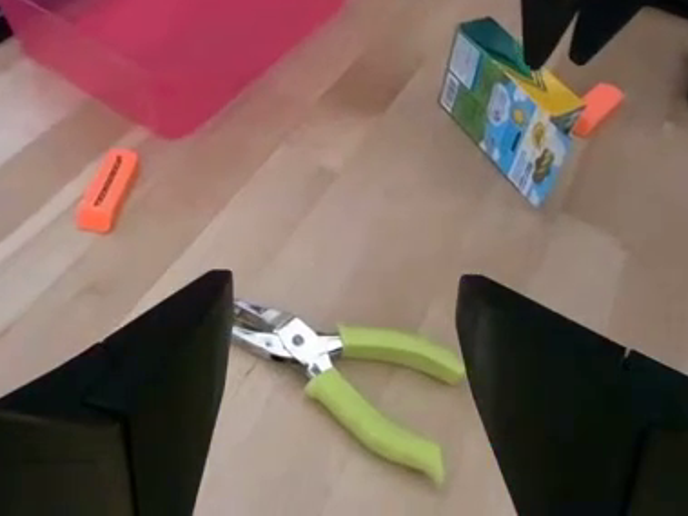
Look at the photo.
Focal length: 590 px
<question>Say whether the orange stick at <98, 206> is less than 10 cm from the pincer tips.</question>
<answer>No</answer>
<question>The pliers at <269, 331> — how far ahead of the fingertips along the approach axis?</question>
<answer>Ignoring sideways offset, the pliers at <269, 331> are ahead of the fingertips along the tool axis by 17.3 cm.</answer>
<question>how much do we translate the arm in the plane at right angles to the fingers to target the pliers at <269, 331></question>
<answer>The lateral and vertical move bringing the gripper in line with the pliers at <269, 331> is 2.1 cm left and 12.0 cm down.</answer>
